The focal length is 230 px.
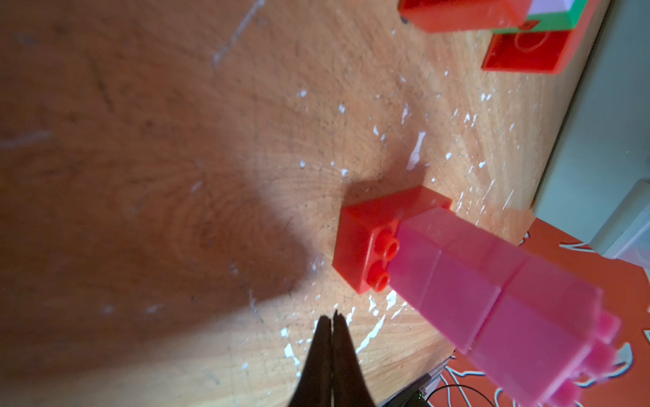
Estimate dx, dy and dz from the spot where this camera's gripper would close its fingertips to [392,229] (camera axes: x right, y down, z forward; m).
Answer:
(0.027, -0.038, 0.001)

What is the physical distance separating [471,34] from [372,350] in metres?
0.210

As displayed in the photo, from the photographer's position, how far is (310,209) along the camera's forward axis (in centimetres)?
8.5

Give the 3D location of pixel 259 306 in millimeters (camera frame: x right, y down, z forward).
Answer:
(-27, 40, 89)

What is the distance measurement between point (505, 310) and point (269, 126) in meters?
0.094

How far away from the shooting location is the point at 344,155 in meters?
0.085

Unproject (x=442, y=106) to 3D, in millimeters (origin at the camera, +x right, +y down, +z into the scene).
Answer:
(56, -42, 112)

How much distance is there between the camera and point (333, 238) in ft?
0.328

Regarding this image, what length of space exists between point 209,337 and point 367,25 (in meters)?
0.109

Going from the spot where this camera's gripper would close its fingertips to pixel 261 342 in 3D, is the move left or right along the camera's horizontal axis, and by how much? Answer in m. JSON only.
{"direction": "left", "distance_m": 0.029}

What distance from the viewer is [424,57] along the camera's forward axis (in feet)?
0.296

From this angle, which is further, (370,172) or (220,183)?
(370,172)

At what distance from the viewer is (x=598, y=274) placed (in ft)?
1.715

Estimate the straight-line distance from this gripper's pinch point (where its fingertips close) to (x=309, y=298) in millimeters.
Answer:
16

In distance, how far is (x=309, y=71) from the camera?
0.064m

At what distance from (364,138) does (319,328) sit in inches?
2.72

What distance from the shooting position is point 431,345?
13.64 inches

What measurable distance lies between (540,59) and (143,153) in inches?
6.23

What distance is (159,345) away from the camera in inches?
2.71

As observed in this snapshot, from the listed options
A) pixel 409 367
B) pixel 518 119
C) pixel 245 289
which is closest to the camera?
pixel 245 289

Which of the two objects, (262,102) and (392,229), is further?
(392,229)

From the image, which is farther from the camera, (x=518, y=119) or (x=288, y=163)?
(x=518, y=119)

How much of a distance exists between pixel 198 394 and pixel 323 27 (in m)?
0.126

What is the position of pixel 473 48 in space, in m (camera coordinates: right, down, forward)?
(0.070, -0.067, 0.110)

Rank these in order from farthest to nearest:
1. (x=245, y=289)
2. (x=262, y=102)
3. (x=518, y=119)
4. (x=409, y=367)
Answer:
1. (x=409, y=367)
2. (x=518, y=119)
3. (x=245, y=289)
4. (x=262, y=102)

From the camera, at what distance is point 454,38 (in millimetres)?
98

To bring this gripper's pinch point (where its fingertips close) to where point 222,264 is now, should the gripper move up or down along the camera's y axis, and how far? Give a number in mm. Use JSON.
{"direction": "up", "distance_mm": 31}
